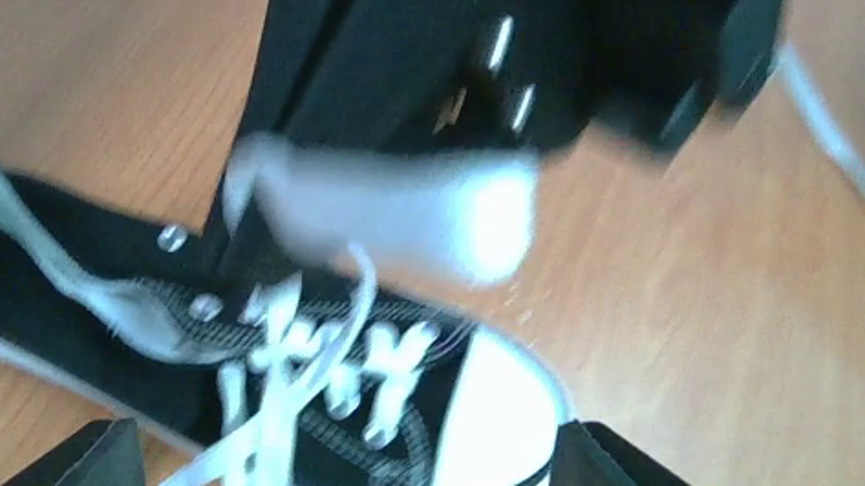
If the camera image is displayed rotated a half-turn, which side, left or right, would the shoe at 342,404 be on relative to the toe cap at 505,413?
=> Right
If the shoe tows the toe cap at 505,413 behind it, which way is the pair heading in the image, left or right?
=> Left
